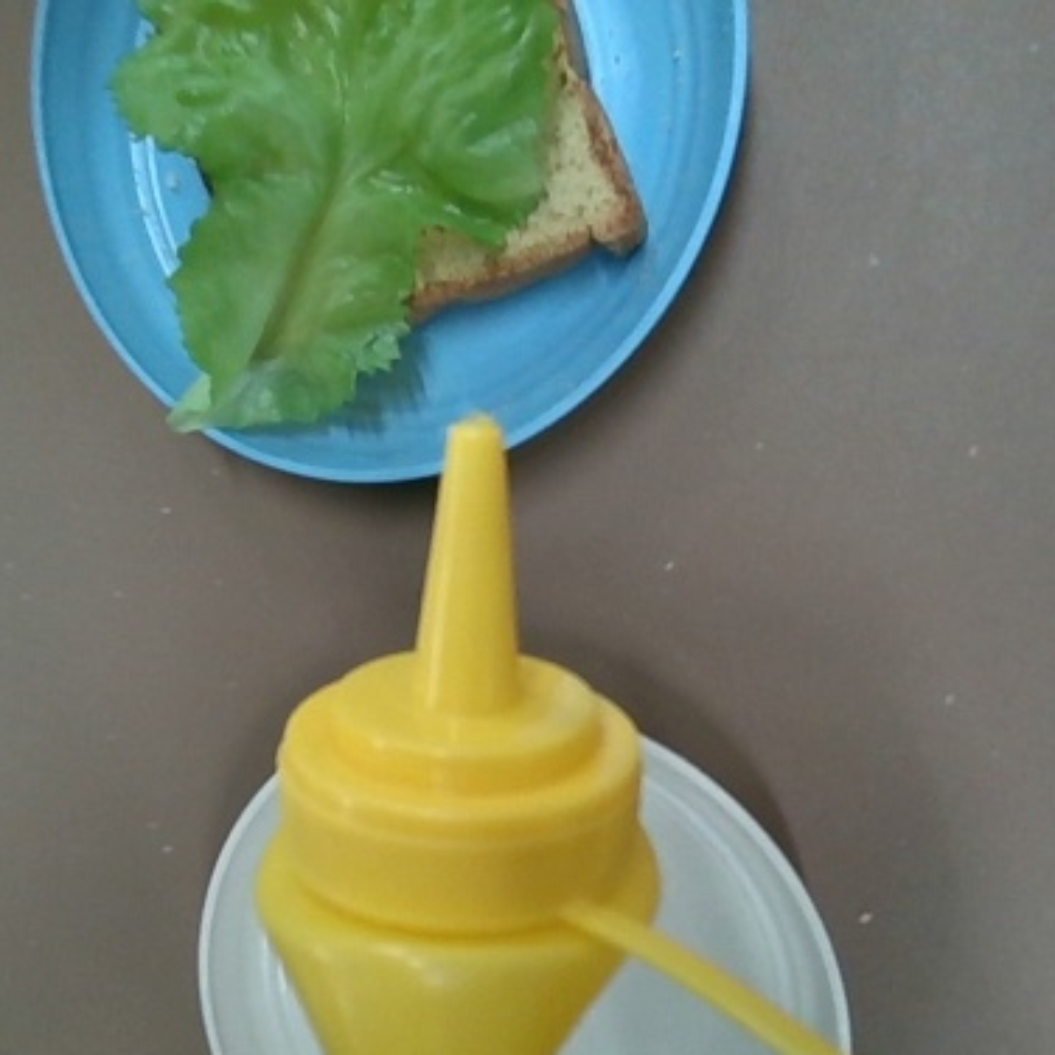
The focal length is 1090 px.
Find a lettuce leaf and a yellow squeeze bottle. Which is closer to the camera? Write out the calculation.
Lettuce leaf: pixel (349, 127), depth ≈ 27.5 cm
Yellow squeeze bottle: pixel (455, 778), depth ≈ 10.3 cm
Depths: 10.3 < 27.5
Closer to the camera: yellow squeeze bottle
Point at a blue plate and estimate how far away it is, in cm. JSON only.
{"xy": [523, 357], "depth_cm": 29.3}
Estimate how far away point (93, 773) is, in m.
0.373
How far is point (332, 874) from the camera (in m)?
0.103
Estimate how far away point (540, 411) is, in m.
0.280
